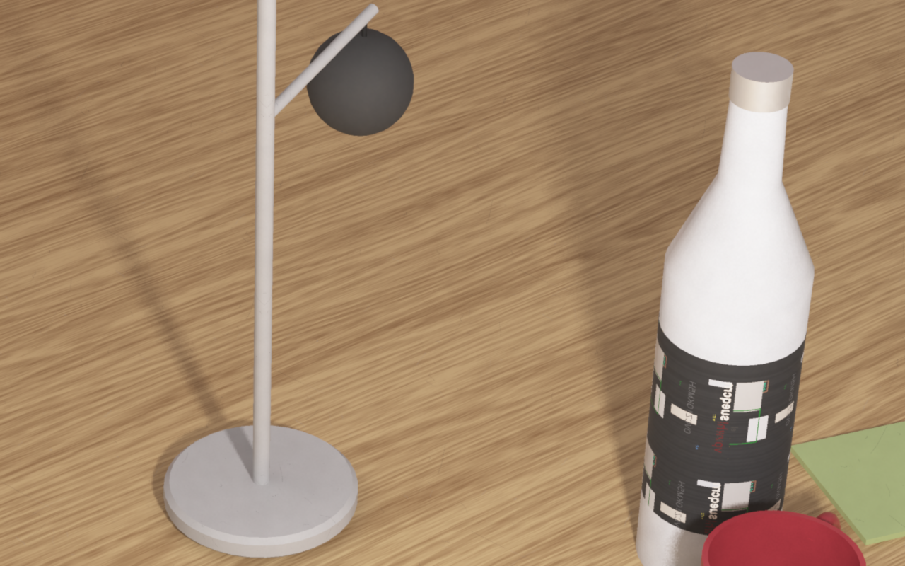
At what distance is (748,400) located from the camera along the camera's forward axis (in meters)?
1.52

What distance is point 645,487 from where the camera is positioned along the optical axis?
1586 mm

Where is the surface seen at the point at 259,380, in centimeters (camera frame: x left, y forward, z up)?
(10.2, 158.8, -5.2)

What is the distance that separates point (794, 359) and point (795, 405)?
3.6 cm

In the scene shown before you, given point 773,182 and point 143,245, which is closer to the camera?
point 773,182

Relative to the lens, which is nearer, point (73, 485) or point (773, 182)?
point (773, 182)

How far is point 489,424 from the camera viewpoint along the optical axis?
5.598 ft

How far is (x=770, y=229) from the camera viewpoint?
4.857 feet

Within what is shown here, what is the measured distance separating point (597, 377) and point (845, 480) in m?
0.17

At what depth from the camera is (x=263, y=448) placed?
161.3cm

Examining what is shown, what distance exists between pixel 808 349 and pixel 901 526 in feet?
0.57

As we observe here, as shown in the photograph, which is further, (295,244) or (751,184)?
(295,244)

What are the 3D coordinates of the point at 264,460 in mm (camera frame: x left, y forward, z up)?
(102, 1618, -96)

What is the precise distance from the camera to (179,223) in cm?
186.6

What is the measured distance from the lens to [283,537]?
5.221 feet

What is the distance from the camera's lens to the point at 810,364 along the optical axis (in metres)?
1.77

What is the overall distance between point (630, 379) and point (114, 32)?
0.52 m

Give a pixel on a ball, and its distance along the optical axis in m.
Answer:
(363,85), 1.545 m
